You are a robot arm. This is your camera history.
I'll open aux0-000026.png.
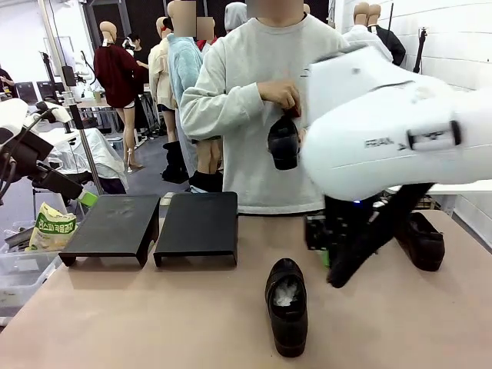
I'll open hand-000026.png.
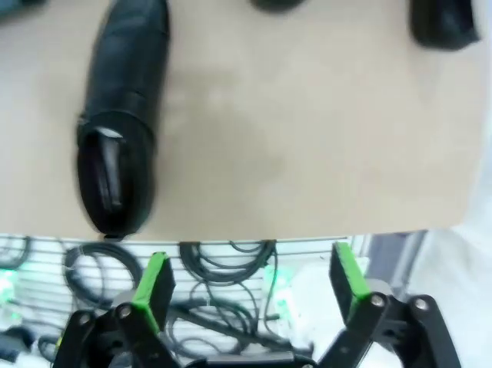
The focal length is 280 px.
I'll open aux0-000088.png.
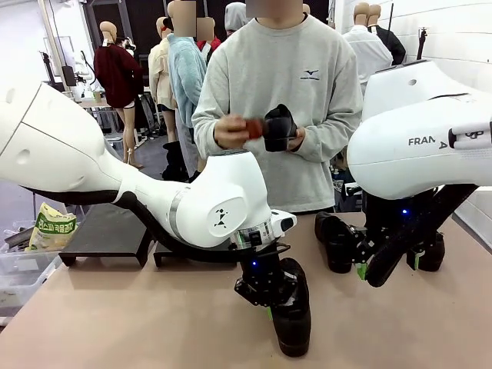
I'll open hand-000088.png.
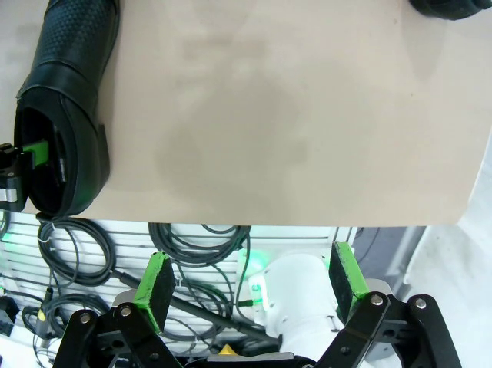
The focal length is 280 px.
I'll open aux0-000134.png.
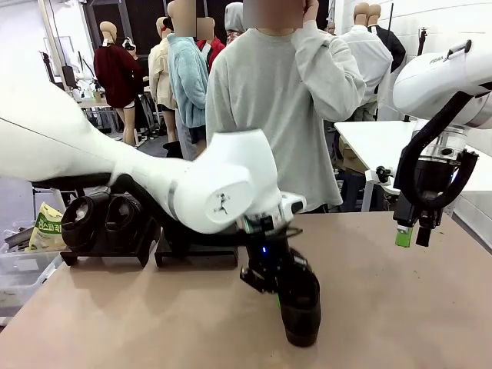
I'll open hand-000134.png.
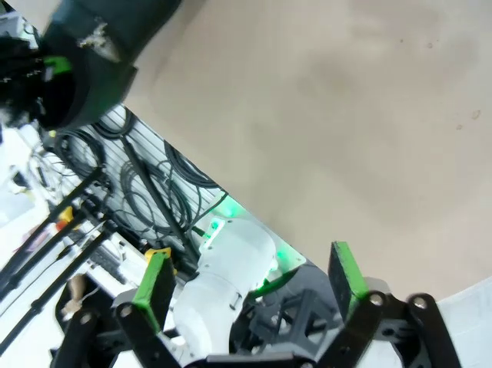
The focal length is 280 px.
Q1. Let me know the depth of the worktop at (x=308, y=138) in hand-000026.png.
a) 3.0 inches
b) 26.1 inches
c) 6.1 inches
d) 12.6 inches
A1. d) 12.6 inches

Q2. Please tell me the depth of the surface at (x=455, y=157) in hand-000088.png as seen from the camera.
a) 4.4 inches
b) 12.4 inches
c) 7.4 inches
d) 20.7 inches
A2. b) 12.4 inches

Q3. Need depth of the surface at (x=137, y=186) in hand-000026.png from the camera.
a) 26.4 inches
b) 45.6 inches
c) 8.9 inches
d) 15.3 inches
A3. c) 8.9 inches

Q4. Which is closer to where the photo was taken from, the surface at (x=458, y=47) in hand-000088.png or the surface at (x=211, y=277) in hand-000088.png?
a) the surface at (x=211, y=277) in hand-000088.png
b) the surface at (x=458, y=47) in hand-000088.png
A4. b) the surface at (x=458, y=47) in hand-000088.png

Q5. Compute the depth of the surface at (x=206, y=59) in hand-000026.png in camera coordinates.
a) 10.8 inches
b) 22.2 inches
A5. a) 10.8 inches

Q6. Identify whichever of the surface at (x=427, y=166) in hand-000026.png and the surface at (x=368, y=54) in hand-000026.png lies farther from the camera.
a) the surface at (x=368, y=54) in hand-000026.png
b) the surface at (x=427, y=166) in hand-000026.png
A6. b) the surface at (x=427, y=166) in hand-000026.png

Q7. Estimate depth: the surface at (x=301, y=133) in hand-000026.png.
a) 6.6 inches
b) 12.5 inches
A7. b) 12.5 inches

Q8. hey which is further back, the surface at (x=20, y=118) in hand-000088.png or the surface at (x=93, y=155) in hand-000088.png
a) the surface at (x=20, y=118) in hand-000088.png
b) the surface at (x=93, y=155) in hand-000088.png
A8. b) the surface at (x=93, y=155) in hand-000088.png

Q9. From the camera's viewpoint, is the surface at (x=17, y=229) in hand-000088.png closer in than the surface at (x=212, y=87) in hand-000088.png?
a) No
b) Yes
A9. a) No

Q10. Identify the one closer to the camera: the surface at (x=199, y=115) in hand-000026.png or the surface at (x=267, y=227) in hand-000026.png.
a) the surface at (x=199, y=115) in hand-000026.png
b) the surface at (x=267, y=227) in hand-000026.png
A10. a) the surface at (x=199, y=115) in hand-000026.png

